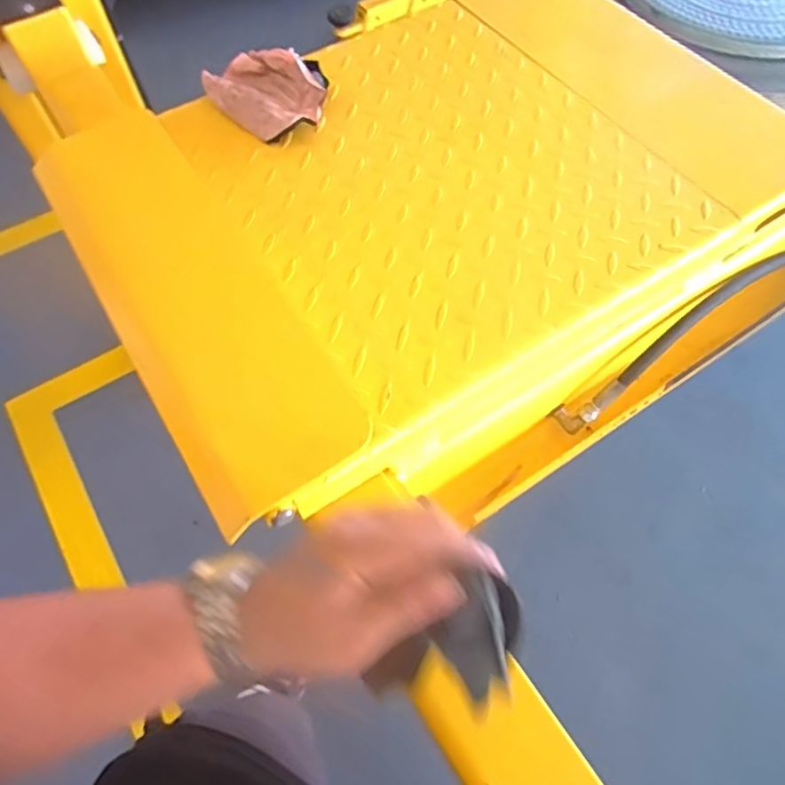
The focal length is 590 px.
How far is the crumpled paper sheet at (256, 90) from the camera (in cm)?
65.6
